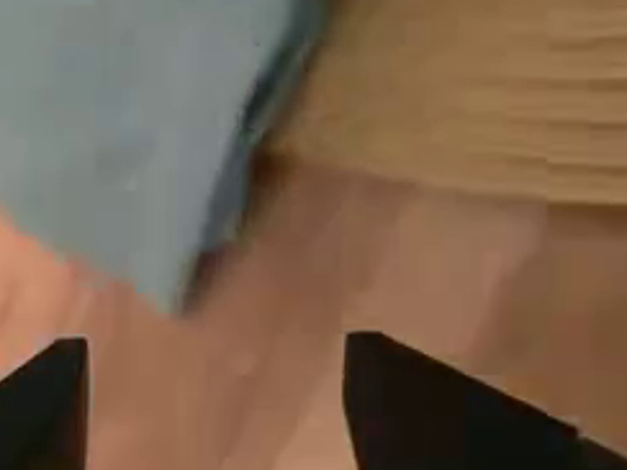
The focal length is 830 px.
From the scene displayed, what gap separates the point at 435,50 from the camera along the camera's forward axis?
12.6 centimetres

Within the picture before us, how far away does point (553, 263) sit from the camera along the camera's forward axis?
0.407 ft

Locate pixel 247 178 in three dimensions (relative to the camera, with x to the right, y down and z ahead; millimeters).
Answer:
(-11, -9, 137)

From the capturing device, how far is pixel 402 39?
0.127m

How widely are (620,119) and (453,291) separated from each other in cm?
3.2

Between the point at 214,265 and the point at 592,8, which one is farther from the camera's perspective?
the point at 214,265

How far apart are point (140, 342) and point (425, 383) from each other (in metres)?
0.071

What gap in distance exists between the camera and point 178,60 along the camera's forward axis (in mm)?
138

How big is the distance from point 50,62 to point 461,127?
2.89 inches

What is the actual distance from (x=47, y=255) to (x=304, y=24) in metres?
0.065

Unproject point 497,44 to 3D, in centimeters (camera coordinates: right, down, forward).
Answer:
(2.5, -2.7, 12.3)

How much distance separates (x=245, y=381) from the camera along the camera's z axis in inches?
5.53

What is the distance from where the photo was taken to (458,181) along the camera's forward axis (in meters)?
0.126

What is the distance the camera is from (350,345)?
10.6 cm

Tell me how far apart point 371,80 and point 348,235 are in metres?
0.024

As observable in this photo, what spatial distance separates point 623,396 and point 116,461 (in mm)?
85

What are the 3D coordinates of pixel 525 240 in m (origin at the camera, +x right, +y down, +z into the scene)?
(0.029, 0.001, 0.125)

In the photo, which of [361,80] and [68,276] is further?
[68,276]

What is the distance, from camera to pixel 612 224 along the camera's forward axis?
0.121 metres

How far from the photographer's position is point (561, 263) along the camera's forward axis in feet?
0.406
